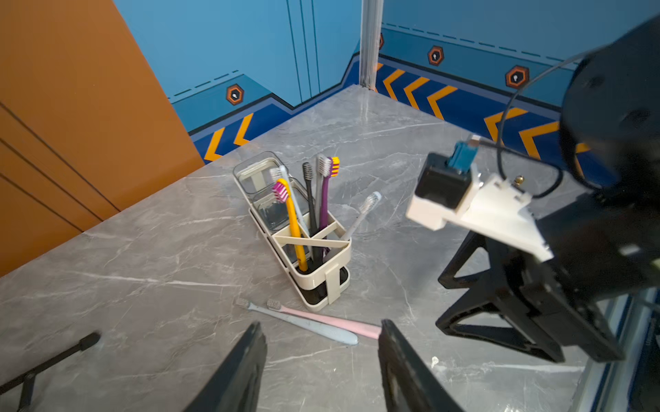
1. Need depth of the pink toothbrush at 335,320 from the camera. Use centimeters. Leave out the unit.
32.7
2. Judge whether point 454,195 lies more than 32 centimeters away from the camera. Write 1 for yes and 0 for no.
0
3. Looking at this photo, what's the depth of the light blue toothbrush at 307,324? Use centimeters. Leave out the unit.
32.6
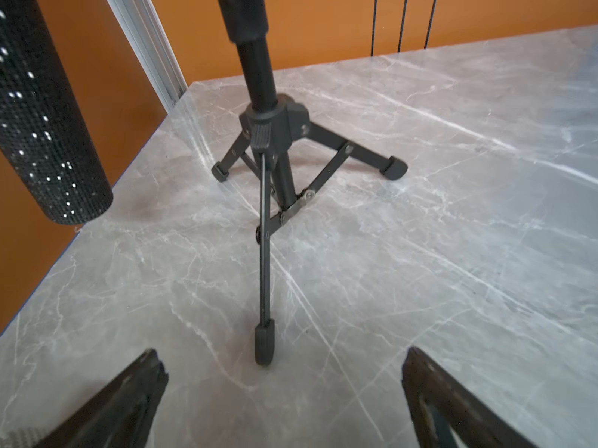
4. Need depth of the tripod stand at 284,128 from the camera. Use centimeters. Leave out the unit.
13.7
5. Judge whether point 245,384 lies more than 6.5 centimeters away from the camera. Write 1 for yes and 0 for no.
1
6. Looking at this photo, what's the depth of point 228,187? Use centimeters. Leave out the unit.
23.9
